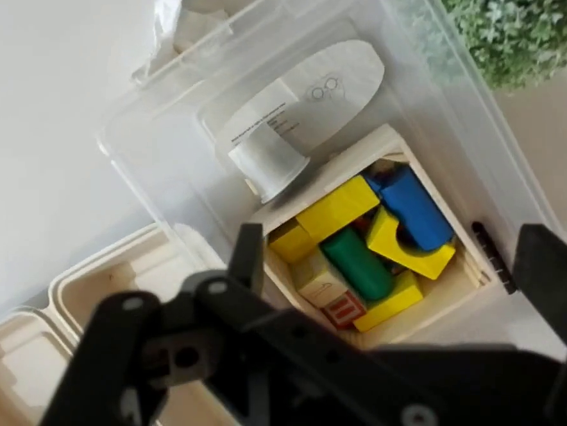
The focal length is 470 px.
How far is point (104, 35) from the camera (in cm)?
36.0
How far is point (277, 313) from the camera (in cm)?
9.7
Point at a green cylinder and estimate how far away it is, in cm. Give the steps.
Position in the image: (357, 263)
Opposite edges: (333, 235), (386, 296)
Size in the image = sqrt((386 - 333)**2 + (296 - 235)**2) = 81 px
True size ~ 6.6 cm
Depth = focal length * true size / size in the image = 470 * 6.6 / 81 = 38.3 cm
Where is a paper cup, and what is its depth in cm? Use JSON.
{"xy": [269, 159], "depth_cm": 33.8}
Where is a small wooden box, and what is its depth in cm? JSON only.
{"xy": [443, 306], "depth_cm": 35.5}
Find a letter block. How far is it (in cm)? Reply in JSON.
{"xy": [327, 288], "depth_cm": 36.1}
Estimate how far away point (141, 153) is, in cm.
38.5
